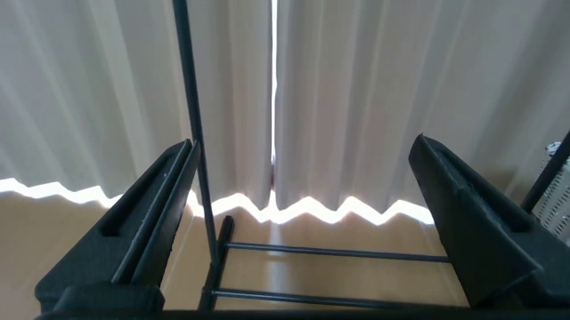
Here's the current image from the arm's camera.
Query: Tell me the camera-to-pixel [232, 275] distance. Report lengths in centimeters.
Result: 83.8
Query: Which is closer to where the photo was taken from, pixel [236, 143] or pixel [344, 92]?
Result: pixel [344, 92]
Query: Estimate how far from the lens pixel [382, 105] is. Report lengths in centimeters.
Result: 83.6
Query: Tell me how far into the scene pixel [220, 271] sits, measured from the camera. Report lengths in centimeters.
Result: 82.7
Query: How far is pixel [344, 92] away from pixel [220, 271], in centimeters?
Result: 61.7
